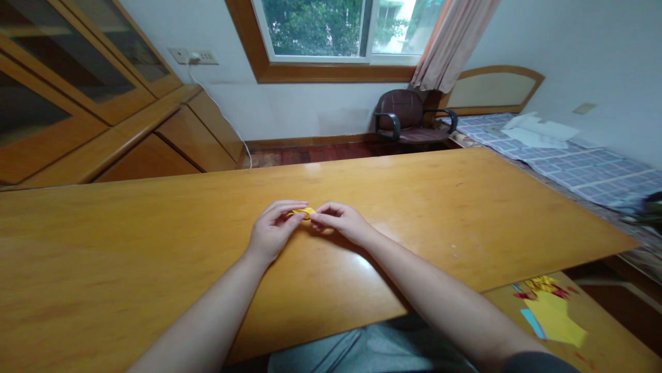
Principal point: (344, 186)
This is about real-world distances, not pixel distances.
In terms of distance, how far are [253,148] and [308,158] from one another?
711 mm

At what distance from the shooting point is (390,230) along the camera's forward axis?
36.9 centimetres

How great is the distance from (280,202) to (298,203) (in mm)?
31

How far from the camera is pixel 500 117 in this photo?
1620 mm

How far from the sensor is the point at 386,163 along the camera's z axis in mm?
545

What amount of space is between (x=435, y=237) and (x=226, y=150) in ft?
5.38

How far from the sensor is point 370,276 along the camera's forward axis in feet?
0.96

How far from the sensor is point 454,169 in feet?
1.75

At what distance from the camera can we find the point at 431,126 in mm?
1574

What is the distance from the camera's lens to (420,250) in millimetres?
340

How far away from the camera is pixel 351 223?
0.29 metres

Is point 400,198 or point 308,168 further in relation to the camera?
point 308,168

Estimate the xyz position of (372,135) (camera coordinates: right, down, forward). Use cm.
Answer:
(32.9, -78.7, 189.5)

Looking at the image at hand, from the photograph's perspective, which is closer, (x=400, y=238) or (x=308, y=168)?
(x=400, y=238)

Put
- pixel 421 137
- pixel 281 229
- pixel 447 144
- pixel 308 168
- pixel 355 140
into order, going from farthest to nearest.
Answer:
pixel 355 140 → pixel 447 144 → pixel 421 137 → pixel 308 168 → pixel 281 229

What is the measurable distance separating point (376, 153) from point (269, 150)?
3.954 ft

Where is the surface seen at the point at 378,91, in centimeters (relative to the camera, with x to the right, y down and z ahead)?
(31.7, -118.4, 151.5)

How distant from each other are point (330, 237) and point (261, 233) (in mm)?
142

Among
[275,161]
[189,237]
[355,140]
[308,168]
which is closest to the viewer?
[189,237]

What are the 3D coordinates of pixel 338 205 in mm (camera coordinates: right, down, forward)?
(-11, 50, 314)

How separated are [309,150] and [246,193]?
1424 millimetres

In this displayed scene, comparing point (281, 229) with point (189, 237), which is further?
point (189, 237)

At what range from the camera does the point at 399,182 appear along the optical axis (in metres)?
0.48
